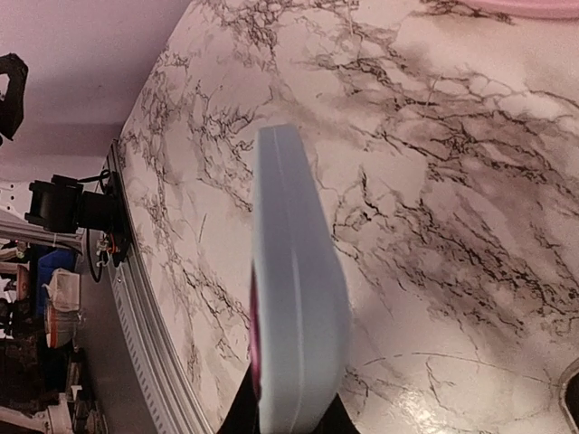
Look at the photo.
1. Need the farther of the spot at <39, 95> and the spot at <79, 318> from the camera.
the spot at <79, 318>
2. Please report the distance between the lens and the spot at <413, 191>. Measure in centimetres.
15.7 cm
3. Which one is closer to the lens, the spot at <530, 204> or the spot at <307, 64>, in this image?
the spot at <530, 204>
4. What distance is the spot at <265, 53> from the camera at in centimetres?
27.1 cm
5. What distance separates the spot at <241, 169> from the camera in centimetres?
26.3 cm
